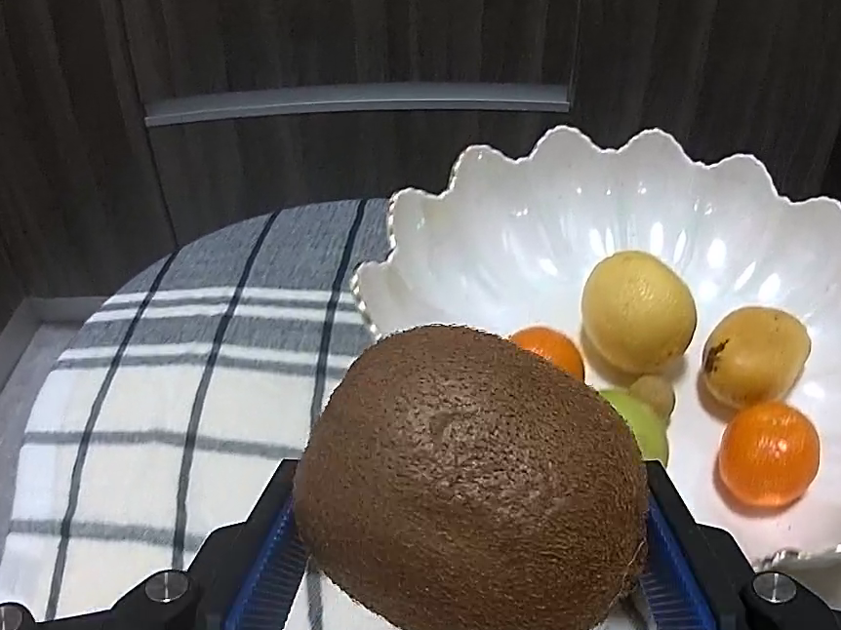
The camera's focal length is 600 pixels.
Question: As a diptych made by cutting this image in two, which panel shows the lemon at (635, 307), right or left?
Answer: right

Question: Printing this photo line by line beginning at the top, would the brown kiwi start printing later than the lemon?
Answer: yes

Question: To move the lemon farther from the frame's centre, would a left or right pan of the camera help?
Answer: left

